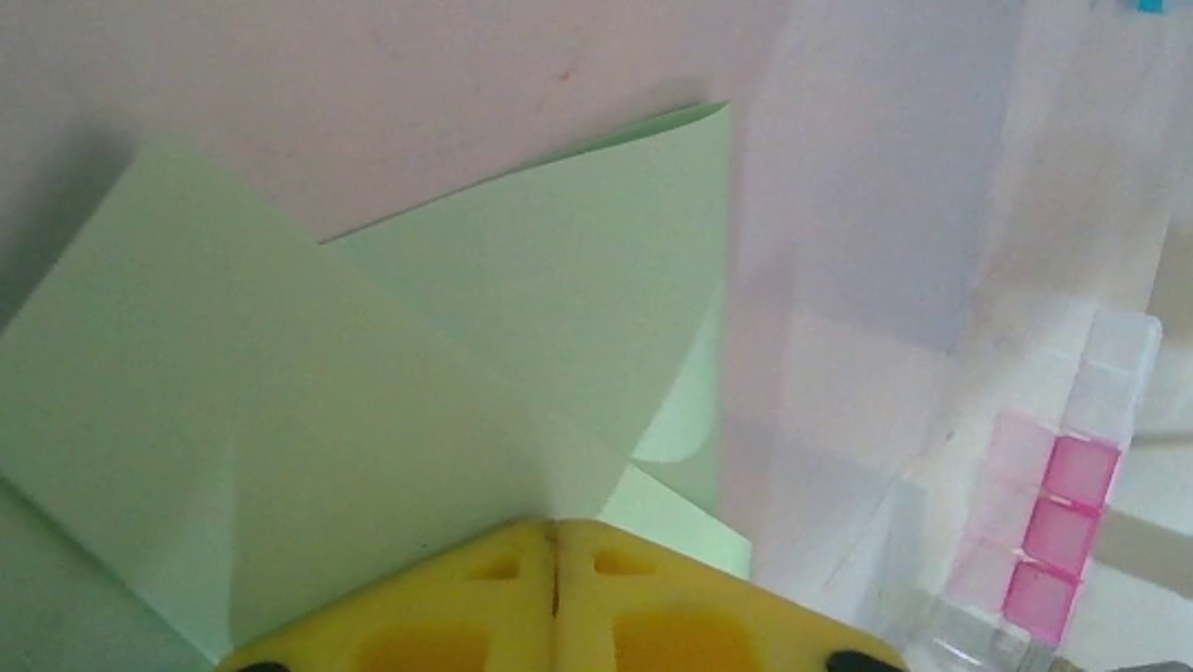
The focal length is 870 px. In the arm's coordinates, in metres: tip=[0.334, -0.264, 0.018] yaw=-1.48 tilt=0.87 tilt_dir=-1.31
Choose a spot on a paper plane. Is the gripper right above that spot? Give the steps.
Paper plane: pixel (390, 380)
Where the gripper would land: (533, 552)
Gap right in the image ≈ -0.017 m
Gap up in the image ≈ 0.029 m
Image right, in the arm's axes = (cos(yaw), sin(yaw)) = (cos(-1.48), sin(-1.48)) = (0.091, -0.996)
Image up, in the arm's axes = (-sin(yaw), cos(yaw)) = (0.996, 0.091)
Move = gap right × image right + gap up × image up = -0.017 × (0.091, -0.996) + 0.029 × (0.996, 0.091) = (0.027, 0.020) m
Target = tip + move = (0.334, -0.264) + (0.027, 0.020) = (0.361, -0.244) m
Length of the move = √(0.027² + 0.020²) = 0.034 m
Lined up (within 0.02 m)? 0.034 ≥ 0.02, so no
